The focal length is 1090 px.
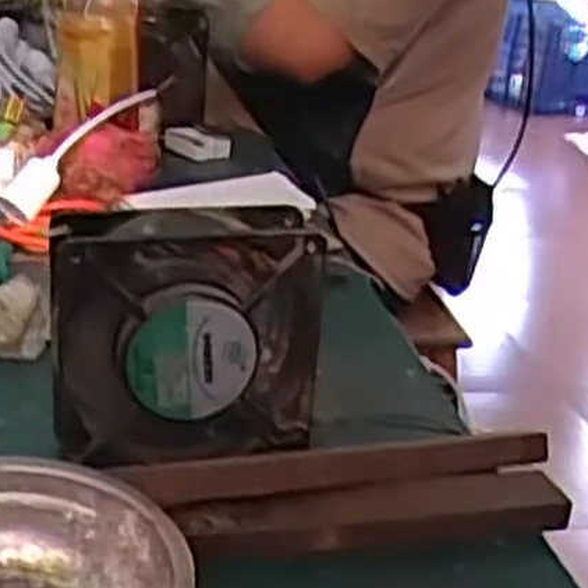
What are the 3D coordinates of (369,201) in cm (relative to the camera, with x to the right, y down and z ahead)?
(9.1, -11.2, 134.5)

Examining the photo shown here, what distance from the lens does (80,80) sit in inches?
34.82

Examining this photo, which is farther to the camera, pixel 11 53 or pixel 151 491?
pixel 11 53

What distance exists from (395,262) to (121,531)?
99.3 centimetres

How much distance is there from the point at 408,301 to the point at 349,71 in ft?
1.133

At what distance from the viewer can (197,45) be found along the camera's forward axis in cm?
107.6

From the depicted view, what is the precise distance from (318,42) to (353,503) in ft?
2.479

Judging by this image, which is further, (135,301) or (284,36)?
(284,36)

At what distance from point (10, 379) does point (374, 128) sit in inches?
30.60

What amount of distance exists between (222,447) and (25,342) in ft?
0.547

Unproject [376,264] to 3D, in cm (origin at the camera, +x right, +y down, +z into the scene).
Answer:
(10.2, -3.7, 137.9)

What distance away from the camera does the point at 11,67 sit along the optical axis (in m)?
1.148

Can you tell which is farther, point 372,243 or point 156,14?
point 372,243

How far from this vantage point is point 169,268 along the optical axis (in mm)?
503

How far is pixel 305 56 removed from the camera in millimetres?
1157

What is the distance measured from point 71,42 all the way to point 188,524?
53.0 centimetres

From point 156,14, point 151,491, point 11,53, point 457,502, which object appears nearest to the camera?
point 151,491

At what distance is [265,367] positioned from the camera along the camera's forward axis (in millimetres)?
603

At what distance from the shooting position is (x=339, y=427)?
21.23 inches

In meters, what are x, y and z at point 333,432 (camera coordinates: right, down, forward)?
(0.019, 0.068, 0.538)

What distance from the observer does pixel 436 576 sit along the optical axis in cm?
47.6

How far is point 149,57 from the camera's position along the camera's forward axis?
3.533ft

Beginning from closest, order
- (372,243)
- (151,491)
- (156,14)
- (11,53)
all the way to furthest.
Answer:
(151,491) < (156,14) < (11,53) < (372,243)
